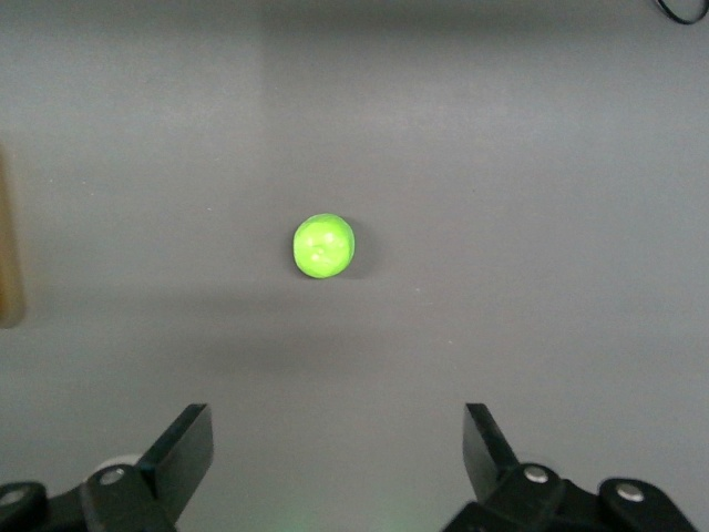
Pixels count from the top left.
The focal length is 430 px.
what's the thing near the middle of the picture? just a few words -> a shiny bright green ball
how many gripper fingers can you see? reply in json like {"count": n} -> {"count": 2}
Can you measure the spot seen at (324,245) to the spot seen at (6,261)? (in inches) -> 17.5 inches
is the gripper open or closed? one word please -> open
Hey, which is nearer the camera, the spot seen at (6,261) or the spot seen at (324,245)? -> The spot seen at (324,245)
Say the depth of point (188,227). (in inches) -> 22.0 inches
